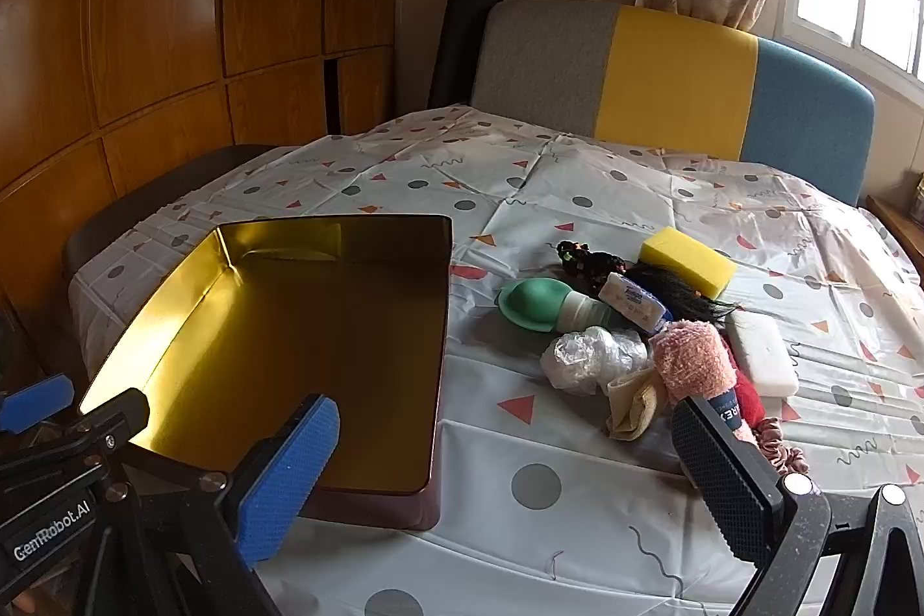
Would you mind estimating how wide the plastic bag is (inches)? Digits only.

1.6

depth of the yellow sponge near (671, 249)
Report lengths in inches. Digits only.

16.3

